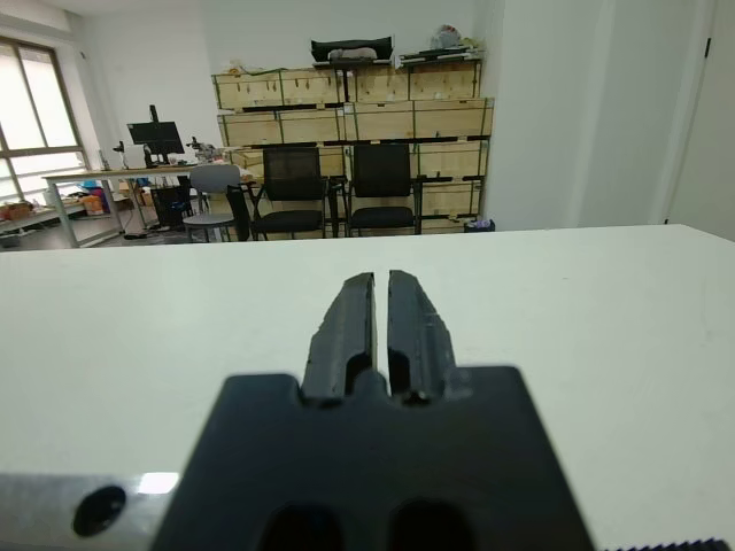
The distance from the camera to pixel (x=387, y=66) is 8.7 ft.
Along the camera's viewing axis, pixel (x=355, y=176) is 8.3 ft out.
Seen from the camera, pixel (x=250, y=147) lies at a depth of 9.2 ft.
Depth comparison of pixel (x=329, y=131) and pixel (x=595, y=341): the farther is pixel (x=329, y=131).
